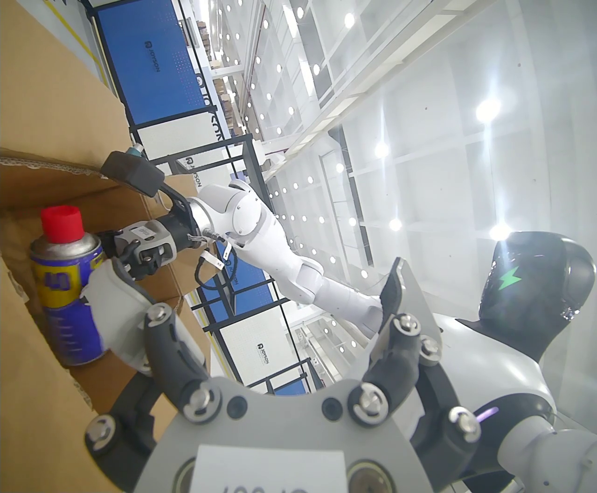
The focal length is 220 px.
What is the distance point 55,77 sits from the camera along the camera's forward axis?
6.57 inches

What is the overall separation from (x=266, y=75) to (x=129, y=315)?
8.764 m

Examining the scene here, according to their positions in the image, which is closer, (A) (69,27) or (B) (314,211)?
(A) (69,27)

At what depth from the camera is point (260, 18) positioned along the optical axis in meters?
5.523

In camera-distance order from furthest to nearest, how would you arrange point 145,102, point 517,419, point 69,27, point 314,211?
point 314,211 → point 145,102 → point 69,27 → point 517,419

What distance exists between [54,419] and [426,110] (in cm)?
532.7

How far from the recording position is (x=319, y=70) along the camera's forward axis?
530.2 cm

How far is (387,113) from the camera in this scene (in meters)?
4.505

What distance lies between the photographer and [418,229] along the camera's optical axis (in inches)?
180.60

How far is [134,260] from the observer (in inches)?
10.26

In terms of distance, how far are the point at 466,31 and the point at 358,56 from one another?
75.24 inches

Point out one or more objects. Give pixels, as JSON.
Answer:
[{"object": "can", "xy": [65, 280]}]

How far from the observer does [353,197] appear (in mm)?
6017

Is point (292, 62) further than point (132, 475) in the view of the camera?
Yes

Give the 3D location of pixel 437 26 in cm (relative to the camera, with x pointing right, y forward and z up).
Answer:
(237.0, 312.3, 349.1)

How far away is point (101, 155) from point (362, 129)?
6009 mm

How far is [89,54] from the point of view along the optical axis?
2.032 m

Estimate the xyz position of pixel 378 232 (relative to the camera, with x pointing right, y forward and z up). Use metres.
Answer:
(2.363, 5.599, 0.463)
